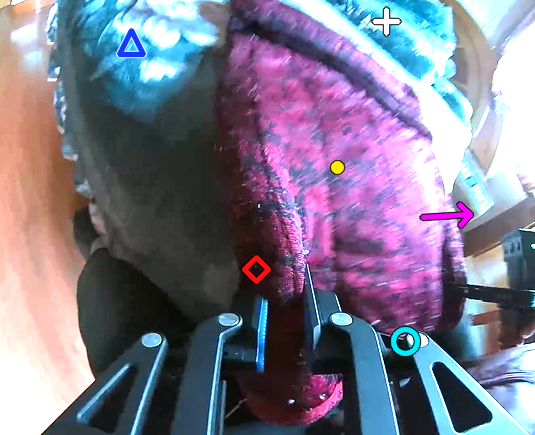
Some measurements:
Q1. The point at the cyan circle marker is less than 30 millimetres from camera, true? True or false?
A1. false

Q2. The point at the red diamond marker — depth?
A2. about 106 millimetres

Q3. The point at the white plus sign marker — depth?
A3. about 770 millimetres

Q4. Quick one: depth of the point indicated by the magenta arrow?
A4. about 1241 millimetres

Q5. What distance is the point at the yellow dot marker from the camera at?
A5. about 160 millimetres

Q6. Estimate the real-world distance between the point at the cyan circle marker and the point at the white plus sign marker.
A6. about 1254 millimetres

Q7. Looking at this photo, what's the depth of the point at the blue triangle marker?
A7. about 187 millimetres

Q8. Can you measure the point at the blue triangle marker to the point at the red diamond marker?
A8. about 264 millimetres

